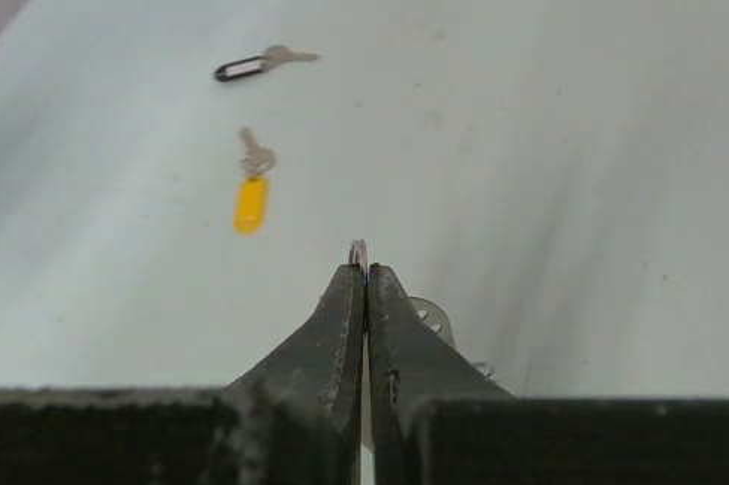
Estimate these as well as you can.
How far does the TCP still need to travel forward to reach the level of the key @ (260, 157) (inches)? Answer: 10.3in along the approach axis.
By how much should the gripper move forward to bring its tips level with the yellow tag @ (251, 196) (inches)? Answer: The yellow tag @ (251, 196): 9.0in.
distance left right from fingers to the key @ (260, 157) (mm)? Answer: 84mm to the left, roughly.
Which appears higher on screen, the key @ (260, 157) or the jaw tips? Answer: In the picture, the key @ (260, 157) appears higher than the jaw tips.
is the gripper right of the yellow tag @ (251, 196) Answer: yes
